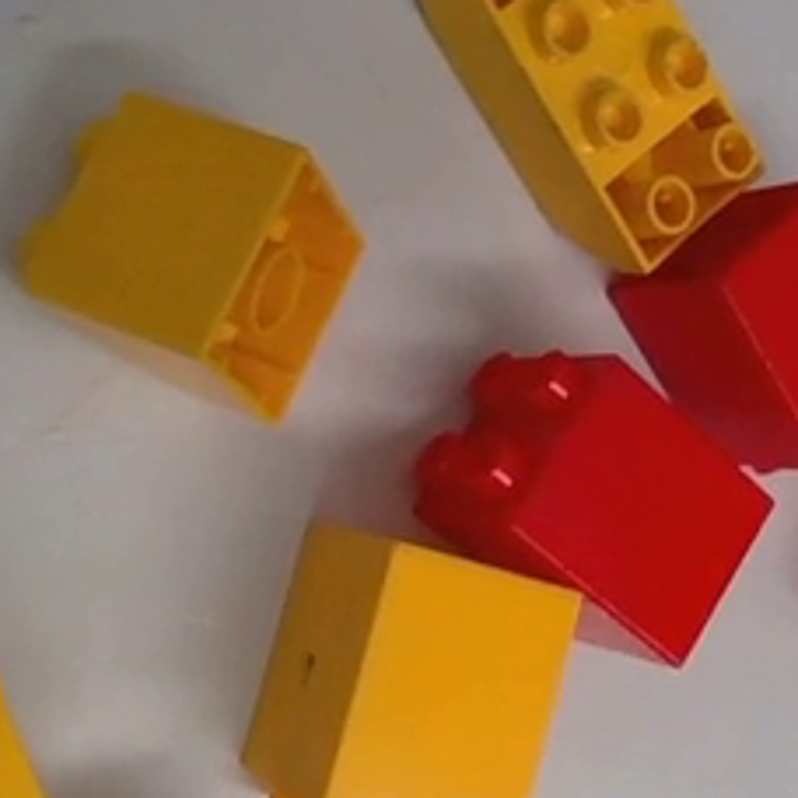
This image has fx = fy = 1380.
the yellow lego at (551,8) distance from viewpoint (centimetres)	20.8
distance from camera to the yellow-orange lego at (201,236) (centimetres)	17.7
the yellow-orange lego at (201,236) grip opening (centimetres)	4.2
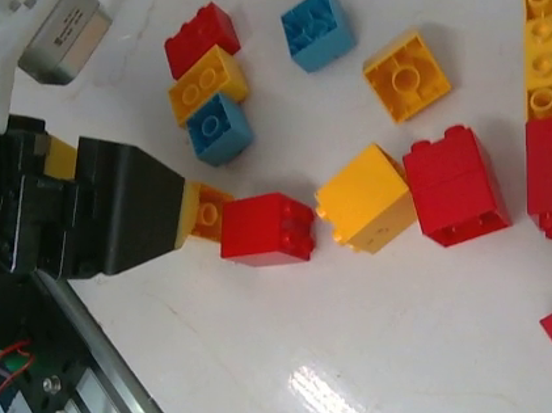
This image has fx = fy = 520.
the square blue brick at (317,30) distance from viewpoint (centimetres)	29.6
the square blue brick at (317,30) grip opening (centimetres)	3.5
